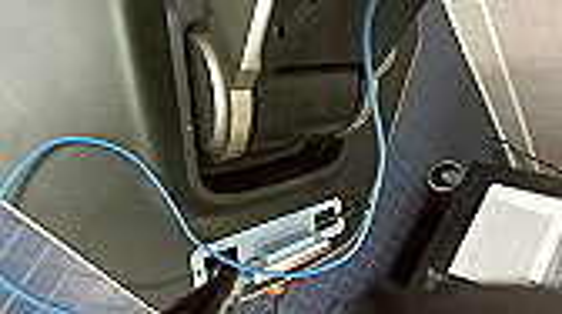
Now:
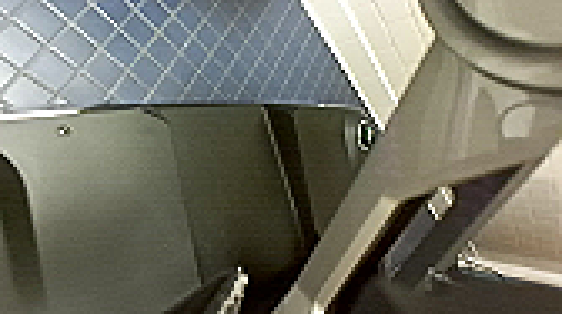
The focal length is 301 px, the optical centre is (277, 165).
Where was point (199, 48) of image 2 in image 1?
out of view
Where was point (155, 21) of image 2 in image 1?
out of view
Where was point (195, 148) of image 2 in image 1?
out of view
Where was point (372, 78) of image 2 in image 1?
out of view
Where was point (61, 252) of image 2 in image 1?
out of view
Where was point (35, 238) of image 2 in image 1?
out of view
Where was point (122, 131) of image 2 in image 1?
out of view
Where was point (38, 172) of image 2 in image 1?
out of view
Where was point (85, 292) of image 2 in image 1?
out of view
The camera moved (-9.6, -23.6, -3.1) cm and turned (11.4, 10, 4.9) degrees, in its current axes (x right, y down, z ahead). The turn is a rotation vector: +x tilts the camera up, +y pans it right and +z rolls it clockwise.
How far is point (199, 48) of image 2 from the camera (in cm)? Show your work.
Same point in image 1: out of view, so can't triangulate
Estimated depth: about 61.9 cm
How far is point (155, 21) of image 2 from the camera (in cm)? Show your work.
Same point in image 1: out of view, so can't triangulate
Estimated depth: about 55.6 cm
